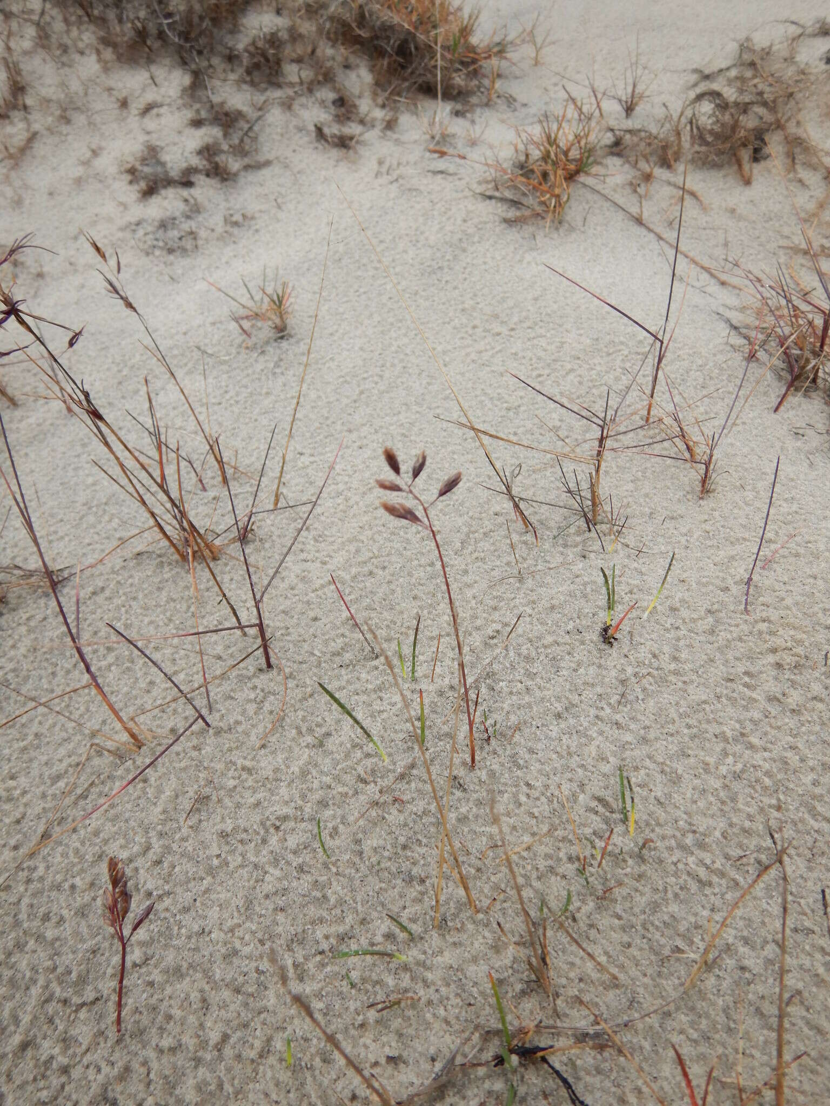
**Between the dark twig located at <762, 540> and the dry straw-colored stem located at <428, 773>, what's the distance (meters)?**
Best guess: 0.217 m.

